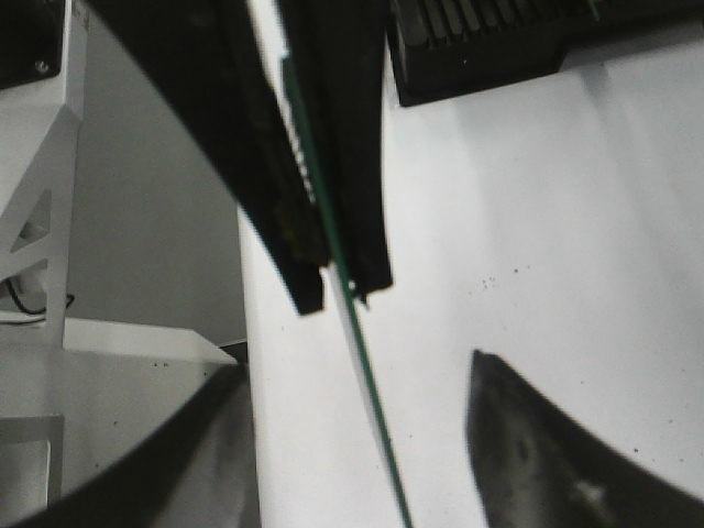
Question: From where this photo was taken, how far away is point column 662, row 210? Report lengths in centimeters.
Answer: 27.7

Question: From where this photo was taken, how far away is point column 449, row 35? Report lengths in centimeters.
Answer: 30.2

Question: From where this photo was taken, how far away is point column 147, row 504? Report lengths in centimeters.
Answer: 6.7

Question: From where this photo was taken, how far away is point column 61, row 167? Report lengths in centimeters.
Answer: 39.2

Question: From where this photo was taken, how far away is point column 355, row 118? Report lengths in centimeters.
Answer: 7.9

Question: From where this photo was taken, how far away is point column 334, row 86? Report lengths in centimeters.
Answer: 7.6

